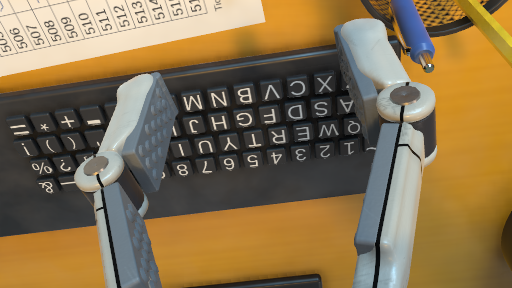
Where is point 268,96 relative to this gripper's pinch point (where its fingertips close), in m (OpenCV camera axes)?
(0.010, -0.021, 0.204)

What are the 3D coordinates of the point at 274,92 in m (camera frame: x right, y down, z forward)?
(0.013, -0.037, 0.330)

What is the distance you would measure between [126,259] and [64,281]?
0.46 m

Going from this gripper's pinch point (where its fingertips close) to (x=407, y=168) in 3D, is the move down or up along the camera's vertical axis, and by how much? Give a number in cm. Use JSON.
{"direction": "down", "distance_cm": 1.8}

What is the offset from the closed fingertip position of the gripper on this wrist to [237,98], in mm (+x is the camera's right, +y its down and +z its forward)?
(-12, -19, 204)

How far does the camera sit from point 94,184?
10.5cm

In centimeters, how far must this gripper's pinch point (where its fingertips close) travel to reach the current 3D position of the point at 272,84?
20.0

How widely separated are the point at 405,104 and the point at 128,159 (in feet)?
0.21

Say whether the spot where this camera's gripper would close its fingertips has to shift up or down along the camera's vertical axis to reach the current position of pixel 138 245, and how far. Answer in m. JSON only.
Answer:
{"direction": "down", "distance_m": 0.033}

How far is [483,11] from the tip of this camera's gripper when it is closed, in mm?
139

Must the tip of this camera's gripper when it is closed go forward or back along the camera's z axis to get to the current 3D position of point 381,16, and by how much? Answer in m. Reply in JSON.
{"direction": "forward", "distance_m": 0.090}

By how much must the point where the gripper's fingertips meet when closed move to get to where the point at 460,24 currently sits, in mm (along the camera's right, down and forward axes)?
(99, -44, 94)

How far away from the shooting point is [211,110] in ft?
1.14

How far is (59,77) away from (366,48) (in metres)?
0.29

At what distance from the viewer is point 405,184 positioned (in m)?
0.08

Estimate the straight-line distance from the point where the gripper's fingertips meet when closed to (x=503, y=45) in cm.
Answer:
12.4

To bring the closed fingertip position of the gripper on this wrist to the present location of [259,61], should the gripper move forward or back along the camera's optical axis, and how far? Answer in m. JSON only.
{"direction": "forward", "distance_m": 0.195}

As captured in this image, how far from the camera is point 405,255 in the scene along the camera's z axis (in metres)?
0.08

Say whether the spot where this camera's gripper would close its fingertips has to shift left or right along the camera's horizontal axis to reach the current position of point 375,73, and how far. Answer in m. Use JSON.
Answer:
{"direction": "right", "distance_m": 0.029}

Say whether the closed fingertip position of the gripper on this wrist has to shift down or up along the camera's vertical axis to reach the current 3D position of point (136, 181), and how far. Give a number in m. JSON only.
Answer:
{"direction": "down", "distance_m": 0.023}
